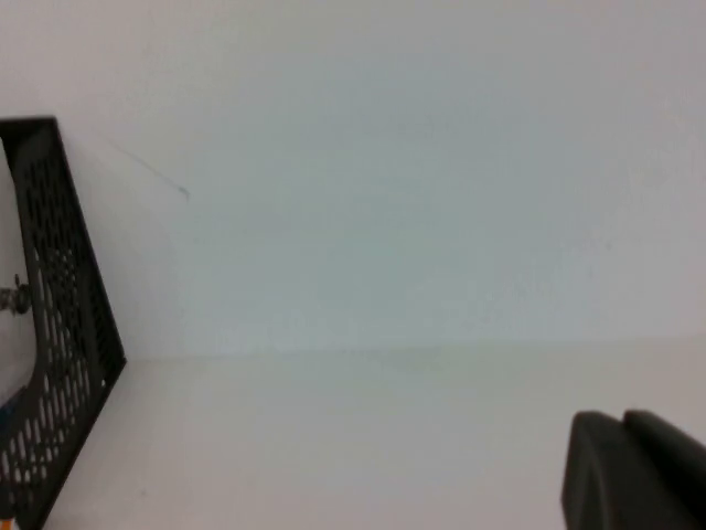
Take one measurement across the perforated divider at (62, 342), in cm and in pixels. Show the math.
Actual size: about 30.0 cm
Edges: (62, 146), (62, 485)
Size in the image = 485 - 146 = 339 px
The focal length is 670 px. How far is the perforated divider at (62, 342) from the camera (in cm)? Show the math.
Depth = focal length * actual size / size in the image = 670 * 30.0 / 339 = 59.3 cm
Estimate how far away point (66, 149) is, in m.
0.609
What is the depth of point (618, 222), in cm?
63.8
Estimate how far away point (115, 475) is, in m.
0.588
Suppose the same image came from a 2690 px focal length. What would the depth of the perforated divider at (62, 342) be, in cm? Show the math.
Depth = focal length * actual size / size in the image = 2690 * 30.0 / 339 = 238.1 cm
